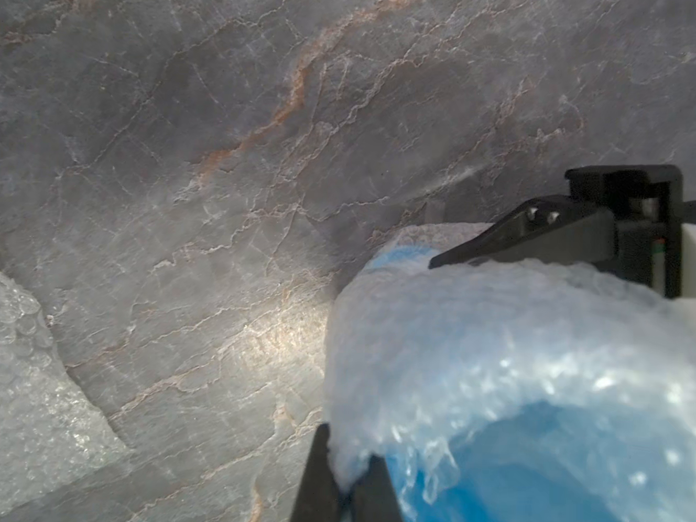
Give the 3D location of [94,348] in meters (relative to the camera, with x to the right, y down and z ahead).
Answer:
(-0.155, 0.050, 0.211)

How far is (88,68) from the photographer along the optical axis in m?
0.175

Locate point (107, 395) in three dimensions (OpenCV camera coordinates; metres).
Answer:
(-0.152, 0.079, 0.220)

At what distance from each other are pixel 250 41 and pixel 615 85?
0.239 meters

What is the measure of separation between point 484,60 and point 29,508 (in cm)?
39.6

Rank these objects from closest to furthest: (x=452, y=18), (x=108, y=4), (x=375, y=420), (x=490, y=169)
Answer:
(x=375, y=420) < (x=108, y=4) < (x=452, y=18) < (x=490, y=169)

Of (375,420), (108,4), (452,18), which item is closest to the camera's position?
(375,420)

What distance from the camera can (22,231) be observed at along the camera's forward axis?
18.7 cm

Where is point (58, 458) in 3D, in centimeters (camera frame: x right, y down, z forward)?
(-18.5, 11.8, 22.3)

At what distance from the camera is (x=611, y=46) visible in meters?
0.232

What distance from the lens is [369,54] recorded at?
202 mm

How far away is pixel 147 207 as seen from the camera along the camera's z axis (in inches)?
7.79

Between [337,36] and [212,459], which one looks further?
[212,459]

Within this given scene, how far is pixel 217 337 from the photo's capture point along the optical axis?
0.225 meters

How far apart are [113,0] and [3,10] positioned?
0.052 m

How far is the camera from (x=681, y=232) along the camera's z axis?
0.497ft

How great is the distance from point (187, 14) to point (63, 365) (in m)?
0.204

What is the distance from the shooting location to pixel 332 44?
0.645 feet

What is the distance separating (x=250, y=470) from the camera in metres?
0.254

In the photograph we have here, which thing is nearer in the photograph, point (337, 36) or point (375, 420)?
point (375, 420)

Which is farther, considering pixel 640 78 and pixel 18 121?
pixel 640 78

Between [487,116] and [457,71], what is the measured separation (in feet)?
0.111

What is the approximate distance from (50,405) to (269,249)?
162mm
